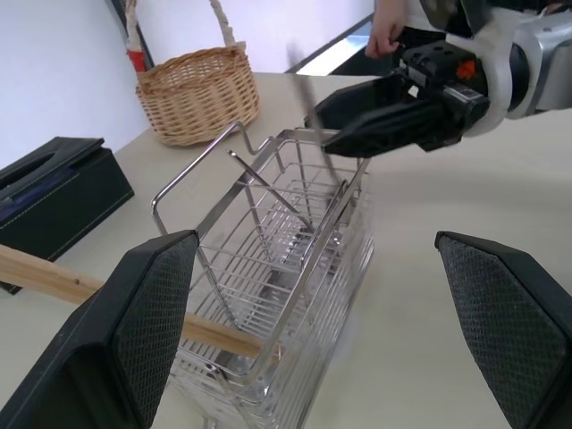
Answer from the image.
The point at (66, 327) nearer to the lens than the point at (463, 273)? (yes/no)

Yes.

At what distance from the camera does the point at (88, 207) appear? [millimeters] A rough figure will do. Write numbers in words.

Four hundred eighty-two millimetres.

which is nearer, the point at (402, 35) or the point at (145, 290)

The point at (145, 290).

From where this photo was taken, how far away is the point at (391, 125)? [millimeters] A rough figure will do. Write numbers in words.

One hundred ninety-seven millimetres.

i need the depth for the point at (87, 164)
[millimeters] A rough figure will do. Write numbers in words.

Four hundred seventy millimetres.

